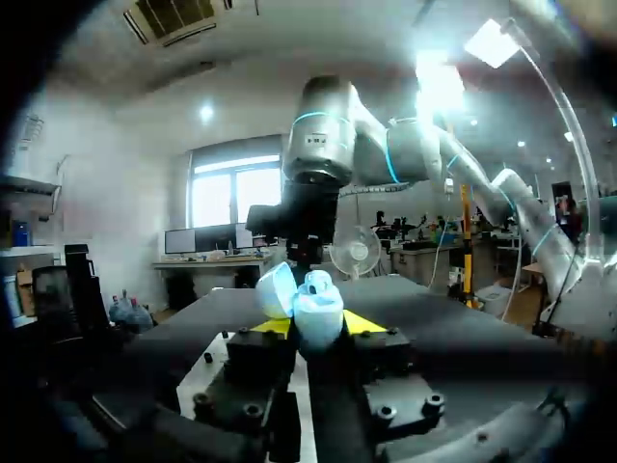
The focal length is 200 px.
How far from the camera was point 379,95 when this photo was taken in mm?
2043

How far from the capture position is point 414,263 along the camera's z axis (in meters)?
1.471

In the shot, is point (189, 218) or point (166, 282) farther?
point (189, 218)

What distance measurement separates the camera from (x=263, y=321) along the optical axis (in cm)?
38.7

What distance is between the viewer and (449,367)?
6.58 inches

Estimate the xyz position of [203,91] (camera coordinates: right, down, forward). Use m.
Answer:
(-1.241, -1.580, 1.531)

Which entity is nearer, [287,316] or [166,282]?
[287,316]

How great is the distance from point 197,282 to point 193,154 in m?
2.096

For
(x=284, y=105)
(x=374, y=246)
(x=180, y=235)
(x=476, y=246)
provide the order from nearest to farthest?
(x=374, y=246)
(x=476, y=246)
(x=284, y=105)
(x=180, y=235)

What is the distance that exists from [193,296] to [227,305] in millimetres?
2741

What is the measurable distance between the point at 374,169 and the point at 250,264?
6.298 ft

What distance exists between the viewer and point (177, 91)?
1.366 metres

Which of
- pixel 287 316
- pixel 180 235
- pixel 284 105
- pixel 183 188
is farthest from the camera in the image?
pixel 183 188

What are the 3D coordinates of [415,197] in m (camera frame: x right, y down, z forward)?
(1.497, -0.593, 2.826)

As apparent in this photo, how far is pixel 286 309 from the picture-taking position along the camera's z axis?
10.5 centimetres

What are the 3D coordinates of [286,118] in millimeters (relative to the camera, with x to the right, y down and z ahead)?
(-418, -1600, 2408)

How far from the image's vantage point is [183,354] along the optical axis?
227mm

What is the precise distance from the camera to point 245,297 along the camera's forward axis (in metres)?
0.572

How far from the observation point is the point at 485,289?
1.444 metres

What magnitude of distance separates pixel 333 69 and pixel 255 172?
6.232ft

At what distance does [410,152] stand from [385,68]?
219.7cm

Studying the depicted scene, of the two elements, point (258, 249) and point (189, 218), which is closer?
point (258, 249)

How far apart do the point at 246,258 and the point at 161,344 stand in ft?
6.397
